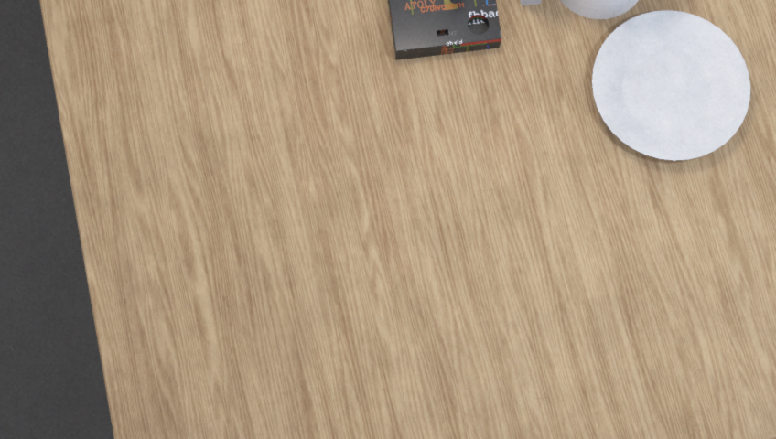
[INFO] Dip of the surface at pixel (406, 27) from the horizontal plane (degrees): 0
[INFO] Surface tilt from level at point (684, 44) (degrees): 24
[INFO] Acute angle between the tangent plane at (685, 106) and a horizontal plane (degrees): 0
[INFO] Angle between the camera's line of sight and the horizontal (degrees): 79
